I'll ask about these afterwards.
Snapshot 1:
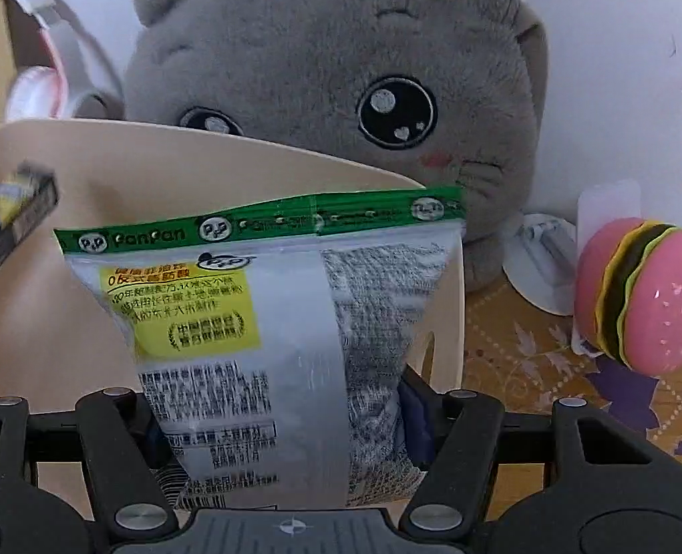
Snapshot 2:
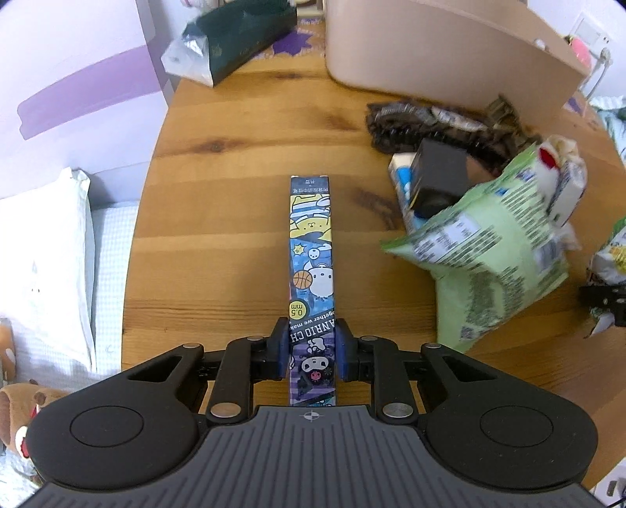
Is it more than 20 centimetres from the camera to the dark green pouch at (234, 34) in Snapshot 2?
Yes
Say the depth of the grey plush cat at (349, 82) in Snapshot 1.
About 24.5 centimetres.
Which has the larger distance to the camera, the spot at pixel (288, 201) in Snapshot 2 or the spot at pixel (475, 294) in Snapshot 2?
Farther: the spot at pixel (288, 201) in Snapshot 2
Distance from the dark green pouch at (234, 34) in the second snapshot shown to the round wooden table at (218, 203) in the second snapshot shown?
Estimated: 19.8 centimetres.
